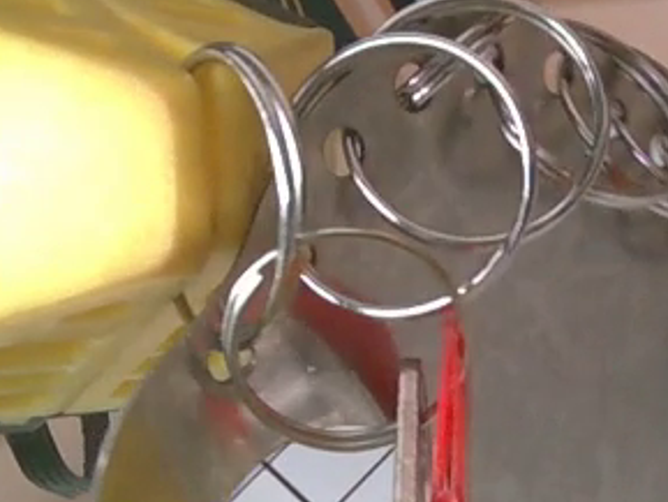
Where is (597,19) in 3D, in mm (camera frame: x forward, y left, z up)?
(728, -210, 183)

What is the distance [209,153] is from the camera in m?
0.071

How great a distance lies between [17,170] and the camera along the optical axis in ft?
0.245

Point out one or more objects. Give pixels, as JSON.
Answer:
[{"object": "keyring", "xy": [597, 119]}, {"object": "key", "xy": [442, 473]}]

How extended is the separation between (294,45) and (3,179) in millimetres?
34

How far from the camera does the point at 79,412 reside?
11.7cm

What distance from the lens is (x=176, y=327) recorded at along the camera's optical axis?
8.9 centimetres

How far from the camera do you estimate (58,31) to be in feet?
0.253

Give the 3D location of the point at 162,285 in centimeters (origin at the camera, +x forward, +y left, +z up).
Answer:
(7.4, 1.3, -0.3)

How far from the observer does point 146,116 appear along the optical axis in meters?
0.071

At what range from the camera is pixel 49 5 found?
87 mm

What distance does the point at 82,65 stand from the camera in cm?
7.2
